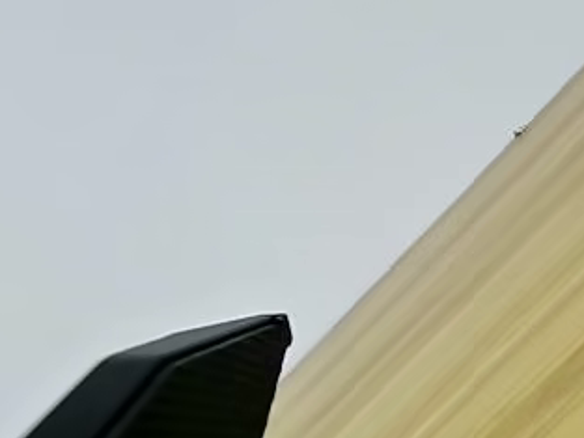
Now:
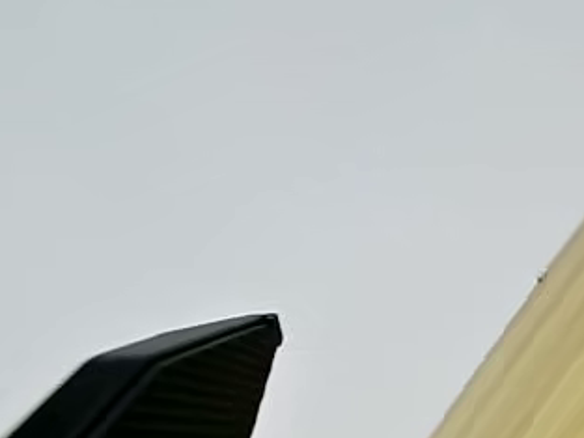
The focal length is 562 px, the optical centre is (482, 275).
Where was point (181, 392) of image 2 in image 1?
on the gripper
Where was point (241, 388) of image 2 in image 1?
on the gripper
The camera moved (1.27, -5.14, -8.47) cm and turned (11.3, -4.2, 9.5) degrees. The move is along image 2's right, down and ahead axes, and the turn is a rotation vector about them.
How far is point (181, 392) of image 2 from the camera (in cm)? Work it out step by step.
Same point in image 1: it moves with the camera, so can't triangulate
Depth by eye ≈ 7.0 cm
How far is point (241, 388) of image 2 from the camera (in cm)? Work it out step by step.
Same point in image 1: it moves with the camera, so can't triangulate
Depth by eye ≈ 8.5 cm
